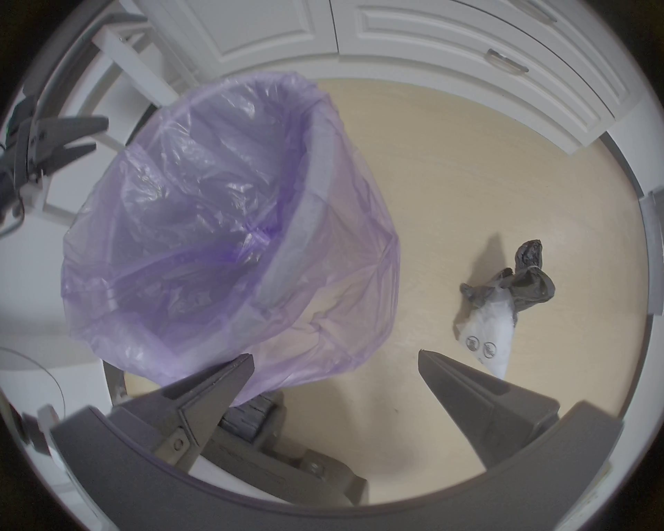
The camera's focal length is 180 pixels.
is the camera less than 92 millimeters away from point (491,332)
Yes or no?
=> No
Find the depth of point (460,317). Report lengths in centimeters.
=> I'd say 26.5 centimeters.
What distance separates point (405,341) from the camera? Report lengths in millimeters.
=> Looks like 277 millimeters.
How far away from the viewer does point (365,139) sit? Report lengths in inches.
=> I'd estimate 12.9 inches.
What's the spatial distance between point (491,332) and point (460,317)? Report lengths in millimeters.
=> It's about 69 millimeters.
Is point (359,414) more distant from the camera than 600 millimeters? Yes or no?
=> No
